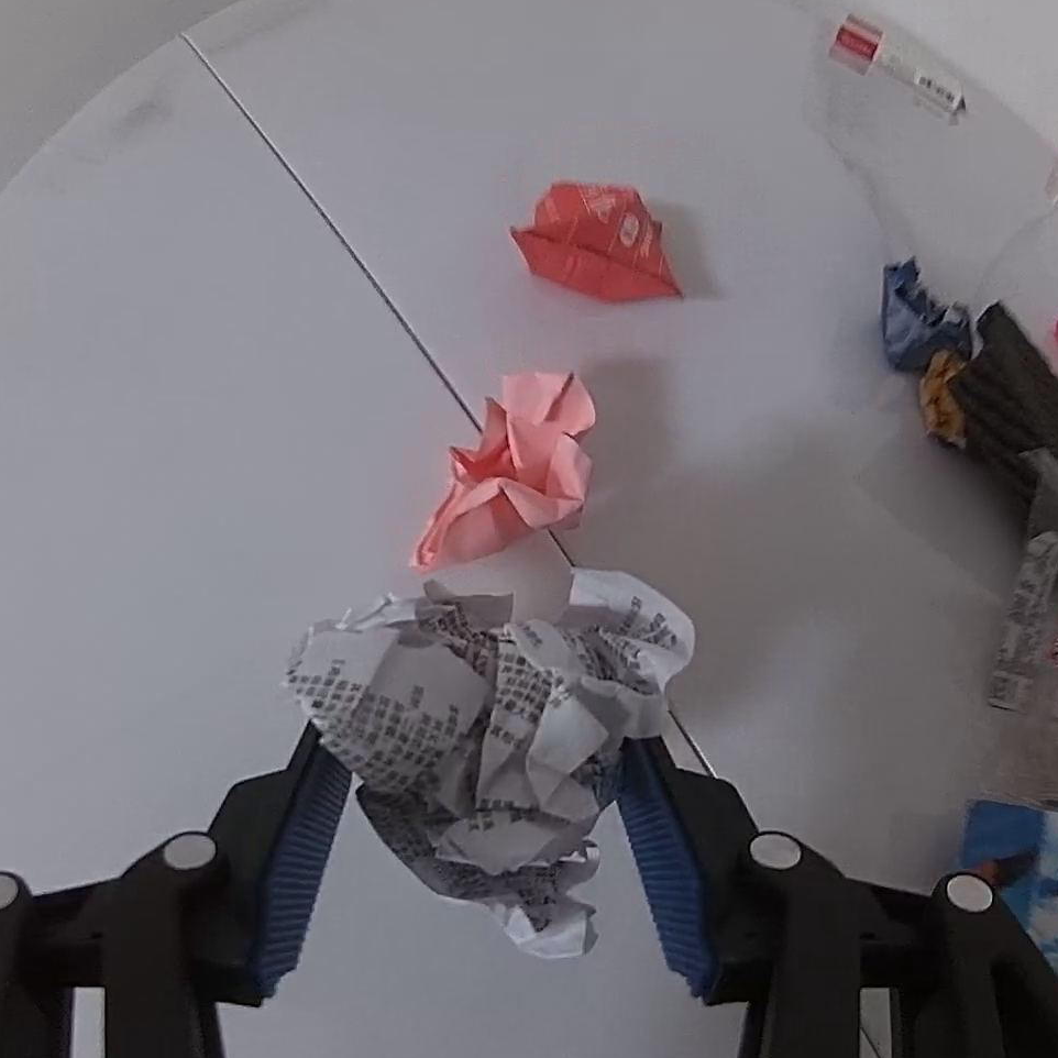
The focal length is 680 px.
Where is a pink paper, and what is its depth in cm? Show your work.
Pixel: (524, 481)
Edge pixels: (488, 554), (554, 374)
Apparent size = sqrt((554 - 488)^2 + (554 - 374)^2) = 192 px
Actual size ≈ 4.8 cm
Distance from the camera = focal length * actual size / apparent size = 680 * 4.8 / 192 = 17.0 cm
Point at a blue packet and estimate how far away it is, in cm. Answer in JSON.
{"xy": [921, 327], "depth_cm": 20.3}
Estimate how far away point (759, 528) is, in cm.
18.8
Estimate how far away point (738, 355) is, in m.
0.215
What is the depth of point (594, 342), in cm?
20.9
